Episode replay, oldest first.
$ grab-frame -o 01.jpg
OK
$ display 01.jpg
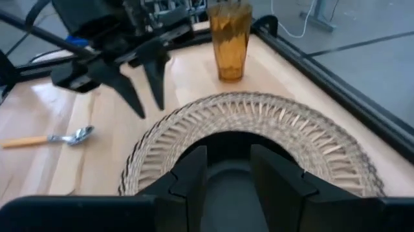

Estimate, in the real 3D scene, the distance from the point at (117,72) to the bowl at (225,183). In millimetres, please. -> 211
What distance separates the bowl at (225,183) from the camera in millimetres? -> 305
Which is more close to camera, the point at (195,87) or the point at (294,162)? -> point at (294,162)
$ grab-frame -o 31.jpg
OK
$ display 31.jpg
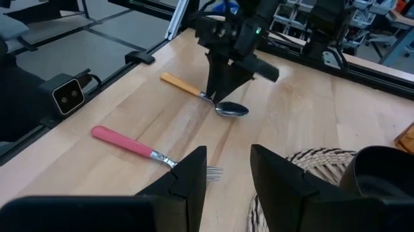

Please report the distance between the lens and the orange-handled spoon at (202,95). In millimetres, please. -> 399
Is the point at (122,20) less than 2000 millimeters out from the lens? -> No.
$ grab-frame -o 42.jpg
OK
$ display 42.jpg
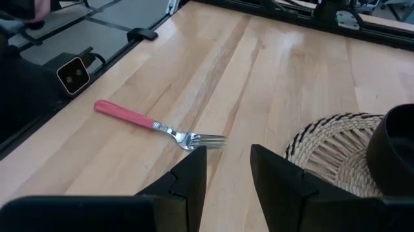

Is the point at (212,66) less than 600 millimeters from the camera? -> Yes.
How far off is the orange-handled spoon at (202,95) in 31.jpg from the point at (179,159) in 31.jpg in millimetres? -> 147
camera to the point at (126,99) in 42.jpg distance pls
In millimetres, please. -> 312
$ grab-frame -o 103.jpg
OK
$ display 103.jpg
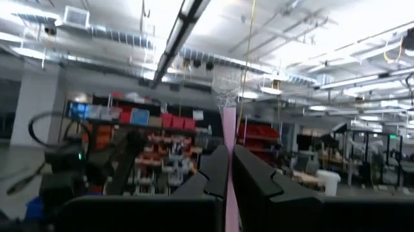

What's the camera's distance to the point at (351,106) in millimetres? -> 5299
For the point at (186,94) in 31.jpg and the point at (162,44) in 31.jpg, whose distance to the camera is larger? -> point at (162,44) in 31.jpg
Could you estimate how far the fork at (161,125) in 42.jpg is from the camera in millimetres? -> 274
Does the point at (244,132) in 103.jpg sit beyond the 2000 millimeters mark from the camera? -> Yes.
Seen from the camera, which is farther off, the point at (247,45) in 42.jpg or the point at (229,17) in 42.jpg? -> point at (229,17) in 42.jpg
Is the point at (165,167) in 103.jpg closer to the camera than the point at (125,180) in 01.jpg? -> No.
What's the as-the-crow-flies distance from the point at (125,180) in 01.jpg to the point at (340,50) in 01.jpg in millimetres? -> 2852
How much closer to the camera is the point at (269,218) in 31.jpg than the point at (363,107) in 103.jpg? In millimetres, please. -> 5094
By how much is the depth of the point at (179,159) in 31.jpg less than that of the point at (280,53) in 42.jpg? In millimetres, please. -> 140
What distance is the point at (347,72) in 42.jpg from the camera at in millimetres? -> 409
